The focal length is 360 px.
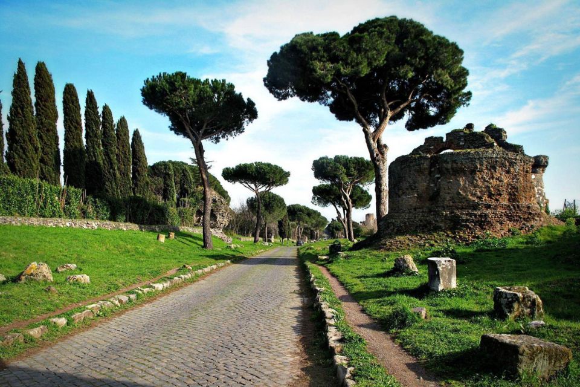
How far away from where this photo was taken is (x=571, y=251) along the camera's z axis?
36.8 feet

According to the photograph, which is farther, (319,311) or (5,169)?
(5,169)

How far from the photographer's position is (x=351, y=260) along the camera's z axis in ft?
56.9

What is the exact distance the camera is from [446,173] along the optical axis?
18.0 m

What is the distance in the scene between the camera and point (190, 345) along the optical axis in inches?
233

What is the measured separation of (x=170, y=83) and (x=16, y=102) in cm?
999

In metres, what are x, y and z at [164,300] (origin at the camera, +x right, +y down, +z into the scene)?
(-3.50, 2.99, 9.95)

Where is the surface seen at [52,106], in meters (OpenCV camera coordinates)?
(-17.49, -6.42, 26.27)

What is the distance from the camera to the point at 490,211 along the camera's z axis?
17109 millimetres

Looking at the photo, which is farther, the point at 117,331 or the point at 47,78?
the point at 47,78

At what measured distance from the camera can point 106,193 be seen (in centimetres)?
2952

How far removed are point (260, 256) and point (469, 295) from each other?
20705mm

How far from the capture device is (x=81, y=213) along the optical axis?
904 inches

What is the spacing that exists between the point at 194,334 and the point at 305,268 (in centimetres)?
1118

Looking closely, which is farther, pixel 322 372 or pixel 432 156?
pixel 432 156

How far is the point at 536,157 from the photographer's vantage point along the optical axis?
20.6m

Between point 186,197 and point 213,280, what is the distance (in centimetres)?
4270

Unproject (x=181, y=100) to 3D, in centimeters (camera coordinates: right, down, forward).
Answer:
(-763, -657, 2511)

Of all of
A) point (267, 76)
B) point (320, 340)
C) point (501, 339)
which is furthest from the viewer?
point (267, 76)

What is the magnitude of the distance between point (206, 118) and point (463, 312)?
23.4 meters

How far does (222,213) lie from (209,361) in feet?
130

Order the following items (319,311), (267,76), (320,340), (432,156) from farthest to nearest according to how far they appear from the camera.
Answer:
(267,76) → (432,156) → (319,311) → (320,340)

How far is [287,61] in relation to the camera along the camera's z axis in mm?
22953
